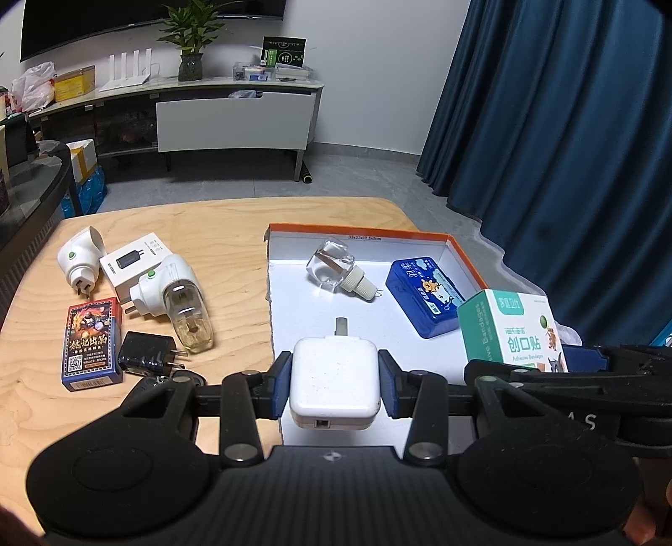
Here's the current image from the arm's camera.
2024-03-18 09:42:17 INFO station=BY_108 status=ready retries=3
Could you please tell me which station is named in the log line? BY_108
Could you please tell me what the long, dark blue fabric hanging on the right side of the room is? A curtain
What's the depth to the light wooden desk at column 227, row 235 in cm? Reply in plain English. The distance between the lens and the light wooden desk at column 227, row 235 is 38.3 cm.
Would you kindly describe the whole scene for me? A black gripper reaches over a light wooden table holding small boxes, plugs, adapters and bulb-like items, some of them in or around a shallow white tray with an orange edge. Behind the table are a grey-tiled floor, a pale cabinet with a plant and a router on it, and a dark screen on the wall.
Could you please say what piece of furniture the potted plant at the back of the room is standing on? The pale cabinet by the wall
